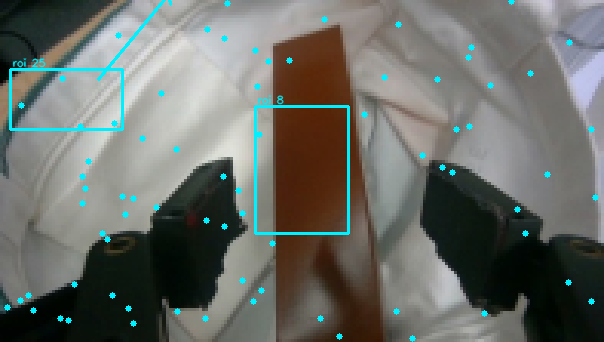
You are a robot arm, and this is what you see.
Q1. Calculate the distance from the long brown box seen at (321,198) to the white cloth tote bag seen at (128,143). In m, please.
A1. 0.131 m

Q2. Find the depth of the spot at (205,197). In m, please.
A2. 0.081 m

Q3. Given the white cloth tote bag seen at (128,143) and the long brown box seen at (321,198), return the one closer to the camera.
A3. The long brown box

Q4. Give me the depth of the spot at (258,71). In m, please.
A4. 0.247 m

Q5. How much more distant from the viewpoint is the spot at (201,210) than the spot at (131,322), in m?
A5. 0.028 m

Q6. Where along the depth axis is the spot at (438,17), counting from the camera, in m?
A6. 0.178 m

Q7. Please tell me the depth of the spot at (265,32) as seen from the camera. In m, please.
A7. 0.243 m

